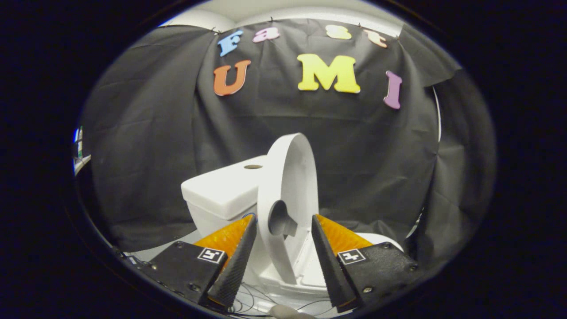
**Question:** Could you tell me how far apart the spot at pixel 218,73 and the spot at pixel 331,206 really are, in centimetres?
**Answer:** approx 153.6 cm

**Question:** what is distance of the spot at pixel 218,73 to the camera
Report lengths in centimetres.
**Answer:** It's 82.6 cm away.

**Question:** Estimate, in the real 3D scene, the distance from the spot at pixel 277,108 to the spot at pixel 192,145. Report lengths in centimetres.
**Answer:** Around 74.5 cm, point to point.

